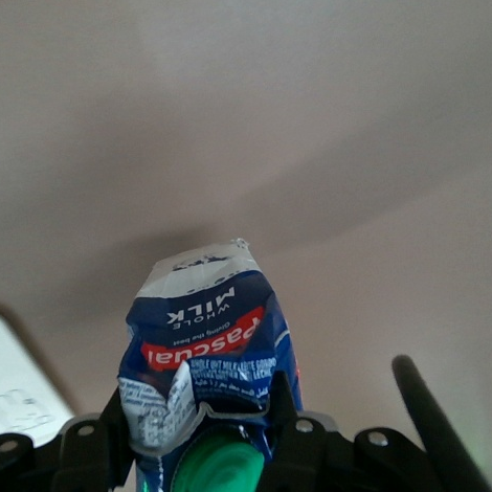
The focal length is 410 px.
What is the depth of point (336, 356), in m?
0.504
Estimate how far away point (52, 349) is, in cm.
46.5
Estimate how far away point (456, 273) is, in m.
0.471
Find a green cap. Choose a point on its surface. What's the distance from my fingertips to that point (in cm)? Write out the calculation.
Where the fingertips would meet: pixel (205, 389), depth ≈ 16.4 cm
Green cap: pixel (221, 463), depth ≈ 14.0 cm
Ahead = object depth − fingertip depth = 14.0 − 16.4 = -2.4 cm
Right of the fingertips ≈ 0.7 cm
Down from the fingertips ≈ 1.7 cm
Straight-line distance = √(ahead² + right² + down²) = √((-2.4)² + 0.7² + 1.7²) = 3.0 cm
